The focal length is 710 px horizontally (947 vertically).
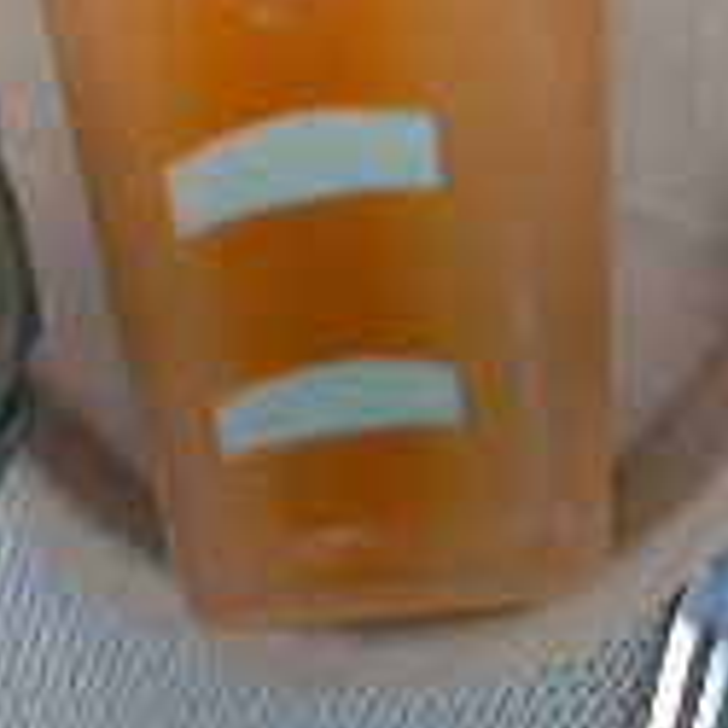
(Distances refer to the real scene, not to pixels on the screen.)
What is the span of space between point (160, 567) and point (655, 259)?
0.217ft

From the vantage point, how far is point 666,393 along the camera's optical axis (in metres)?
0.089

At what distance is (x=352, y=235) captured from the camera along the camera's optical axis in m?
0.062

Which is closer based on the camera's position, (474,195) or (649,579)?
(474,195)

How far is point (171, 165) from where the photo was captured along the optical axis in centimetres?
6.0

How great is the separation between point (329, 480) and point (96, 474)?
0.038 m

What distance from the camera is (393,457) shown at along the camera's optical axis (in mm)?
68

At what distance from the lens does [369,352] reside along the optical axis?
0.213 feet

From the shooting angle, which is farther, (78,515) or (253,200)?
(78,515)

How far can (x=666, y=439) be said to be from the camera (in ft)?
0.294

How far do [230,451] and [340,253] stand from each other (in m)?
0.018

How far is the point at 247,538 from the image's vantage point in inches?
2.76

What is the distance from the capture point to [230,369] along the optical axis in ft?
0.214

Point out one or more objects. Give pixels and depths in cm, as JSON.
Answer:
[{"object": "shallow beige round dish", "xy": [643, 556], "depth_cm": 8.6}, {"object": "golden-orange rectangular toy loaf", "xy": [369, 311], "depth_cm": 6.4}]

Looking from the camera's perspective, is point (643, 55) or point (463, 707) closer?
point (643, 55)

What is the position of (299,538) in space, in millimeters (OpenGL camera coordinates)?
(-6, -13, -70)

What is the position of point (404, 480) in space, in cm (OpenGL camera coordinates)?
(0.4, -0.8, -6.9)
